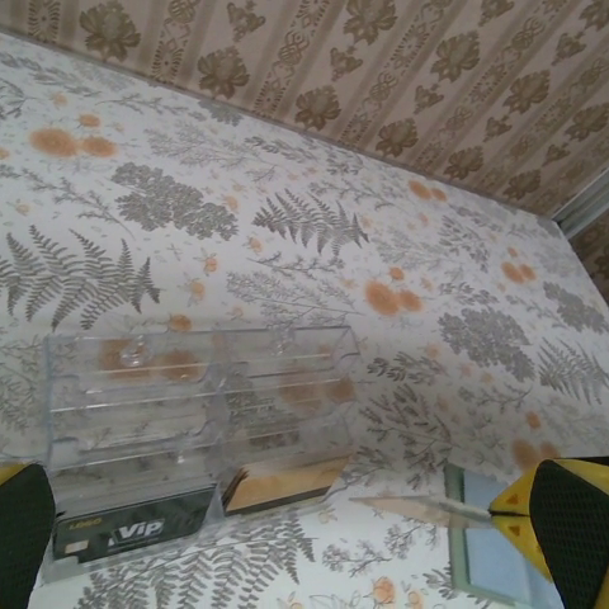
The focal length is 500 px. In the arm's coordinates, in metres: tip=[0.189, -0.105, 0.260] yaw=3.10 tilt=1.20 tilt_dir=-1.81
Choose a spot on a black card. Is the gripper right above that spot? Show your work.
Black card: at (94, 536)
Spot straight below the gripper: below the picture
Error right in the picture ≈ -0.010 m
Error up in the picture ≈ 0.041 m
Picture right, in the arm's axes = (cos(yaw), sin(yaw)) = (cos(3.10), sin(3.10)) = (-0.999, 0.042)
Picture up, in the arm's axes = (-sin(yaw), cos(yaw)) = (-0.042, -0.999)
Move = error right × picture right + error up × picture up = -0.010 × (-0.999, 0.042) + 0.041 × (-0.042, -0.999) = (0.008, -0.041) m
Goal = tip + move = (0.189, -0.105) + (0.008, -0.041) = (0.197, -0.146) m
Distance to move = √(0.008² + (-0.041)²) = 0.042 m
Lined up (within 0.02 m)? 0.042 ≥ 0.02, so no
